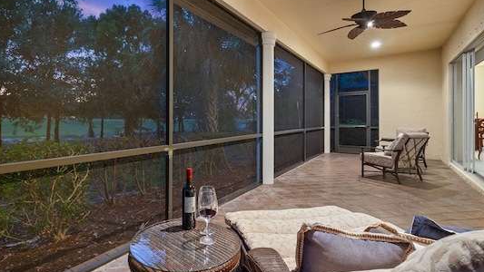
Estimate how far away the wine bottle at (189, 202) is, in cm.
139.5
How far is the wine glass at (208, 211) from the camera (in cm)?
131.7
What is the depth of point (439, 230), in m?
1.17
